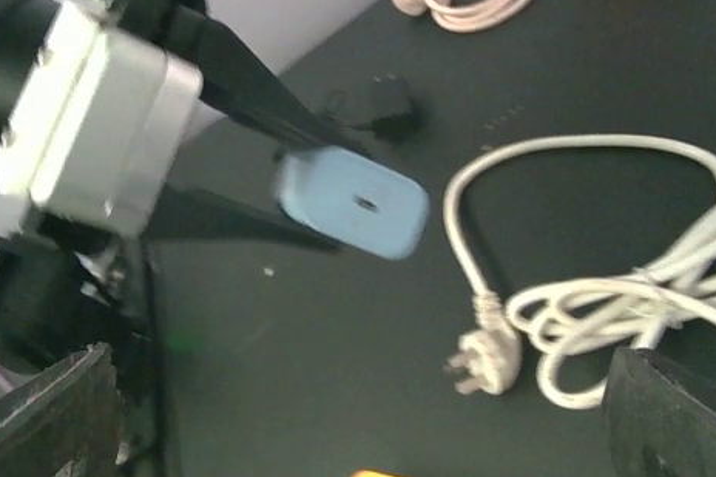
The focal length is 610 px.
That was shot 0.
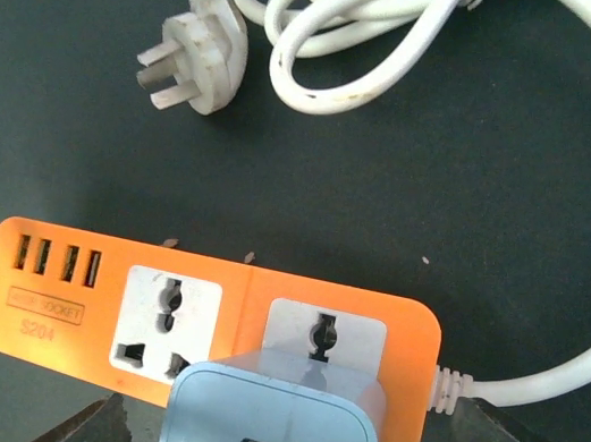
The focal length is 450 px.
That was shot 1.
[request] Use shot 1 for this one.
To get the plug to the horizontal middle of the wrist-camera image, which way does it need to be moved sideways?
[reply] Right
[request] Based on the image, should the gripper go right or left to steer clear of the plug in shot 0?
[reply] Left
